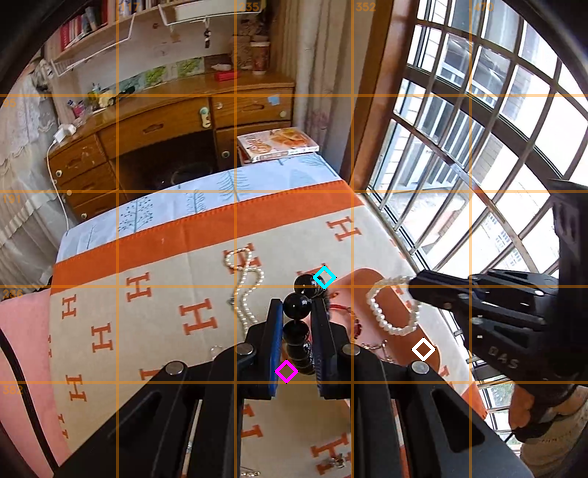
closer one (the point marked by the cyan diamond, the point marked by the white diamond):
point marked by the white diamond
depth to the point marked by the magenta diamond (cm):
24.2
